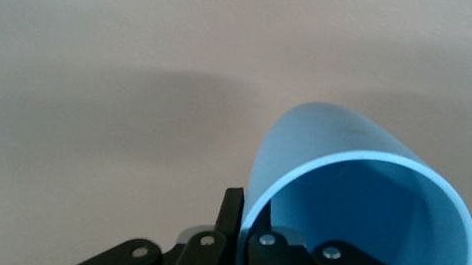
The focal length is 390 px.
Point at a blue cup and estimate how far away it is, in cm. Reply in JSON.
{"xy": [363, 210], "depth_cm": 19.2}
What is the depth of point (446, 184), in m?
0.120
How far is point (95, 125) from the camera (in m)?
0.321
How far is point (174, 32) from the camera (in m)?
0.311
